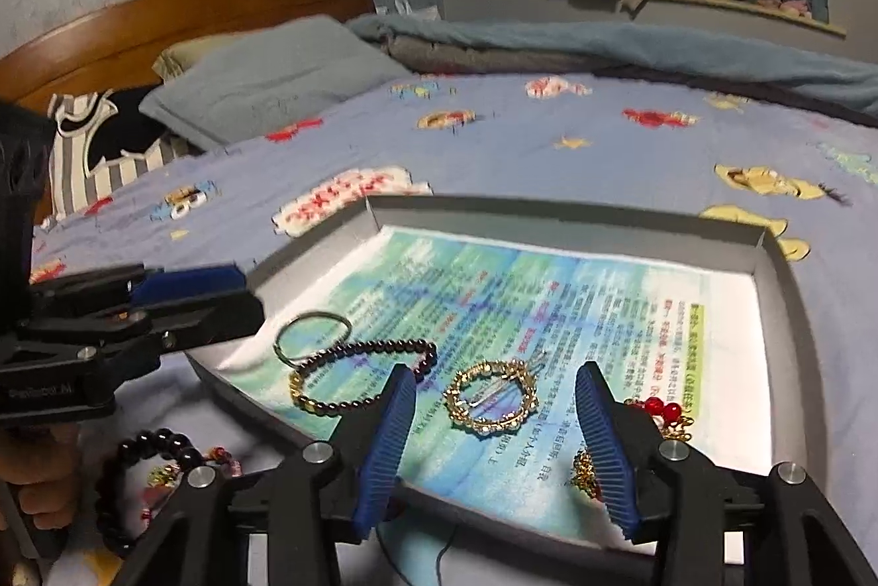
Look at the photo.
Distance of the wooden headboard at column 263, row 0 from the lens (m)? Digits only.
1.031
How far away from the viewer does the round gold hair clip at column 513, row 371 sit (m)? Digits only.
0.182
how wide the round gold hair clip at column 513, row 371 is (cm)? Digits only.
4.0
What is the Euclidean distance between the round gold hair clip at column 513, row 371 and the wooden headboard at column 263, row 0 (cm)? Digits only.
156.1
